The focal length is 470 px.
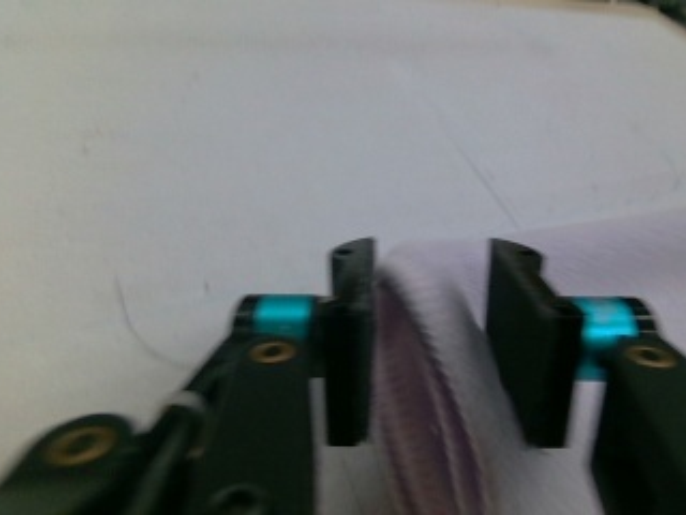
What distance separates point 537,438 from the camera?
0.239 feet

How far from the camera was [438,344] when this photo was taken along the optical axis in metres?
0.091

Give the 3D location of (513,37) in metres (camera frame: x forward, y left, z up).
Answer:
(0.310, -0.118, 0.152)

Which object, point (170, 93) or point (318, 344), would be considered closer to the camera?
point (318, 344)

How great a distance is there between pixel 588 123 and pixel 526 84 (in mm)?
43

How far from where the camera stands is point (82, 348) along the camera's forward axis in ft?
0.409

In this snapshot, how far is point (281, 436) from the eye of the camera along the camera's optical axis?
0.052m

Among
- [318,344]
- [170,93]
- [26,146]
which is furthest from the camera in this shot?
[170,93]

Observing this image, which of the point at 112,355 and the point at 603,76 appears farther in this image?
the point at 603,76

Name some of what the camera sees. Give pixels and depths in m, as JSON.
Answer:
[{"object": "folded pale lilac cloth towel", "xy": [682, 258], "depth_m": 0.181}]

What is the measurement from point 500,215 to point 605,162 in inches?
3.56

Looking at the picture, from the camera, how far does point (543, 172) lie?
214mm

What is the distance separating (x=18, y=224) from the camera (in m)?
0.145

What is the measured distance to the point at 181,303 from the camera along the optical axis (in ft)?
0.451

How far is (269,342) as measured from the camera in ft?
0.232

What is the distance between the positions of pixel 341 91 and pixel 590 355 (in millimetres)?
185

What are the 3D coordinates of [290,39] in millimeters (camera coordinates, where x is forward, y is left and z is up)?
(247, 27, 114)

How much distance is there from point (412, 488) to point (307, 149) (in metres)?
0.138
